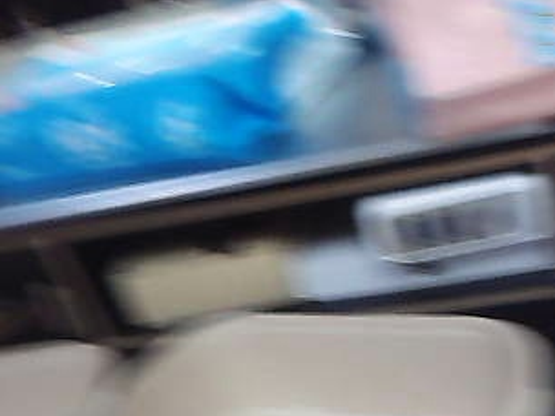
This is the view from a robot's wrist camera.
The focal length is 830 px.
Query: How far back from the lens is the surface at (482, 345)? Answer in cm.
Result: It's about 33.8 cm away.
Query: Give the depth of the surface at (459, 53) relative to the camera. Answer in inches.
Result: Estimated at 12.8 in.
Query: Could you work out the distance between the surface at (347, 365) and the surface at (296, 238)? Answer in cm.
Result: That's roughly 7.6 cm.
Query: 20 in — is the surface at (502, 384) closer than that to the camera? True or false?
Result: true
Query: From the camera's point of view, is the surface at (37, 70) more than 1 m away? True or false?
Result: false
